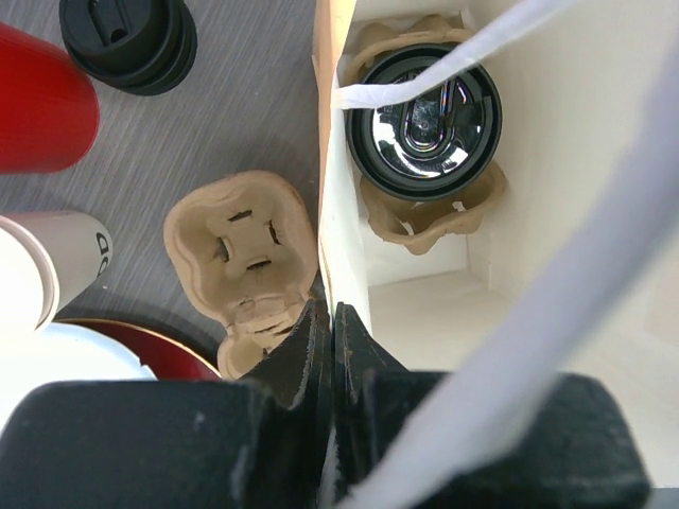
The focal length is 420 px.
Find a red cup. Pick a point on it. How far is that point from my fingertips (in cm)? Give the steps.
Where the fingertips would meet: at (331, 308), depth ≈ 14.9 cm
Red cup: at (48, 98), depth ≈ 27.8 cm
Ahead = object depth - fingertip depth = 27.8 - 14.9 = 12.9 cm
Right of the fingertips ≈ -19.4 cm
Down from the fingertips ≈ -12.5 cm
Distance = √(ahead² + right² + down²) = √(12.9² + (-19.4)² + (-12.5)²) = 26.4 cm
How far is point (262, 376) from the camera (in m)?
0.08
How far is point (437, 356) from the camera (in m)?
0.26
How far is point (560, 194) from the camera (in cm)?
24.0
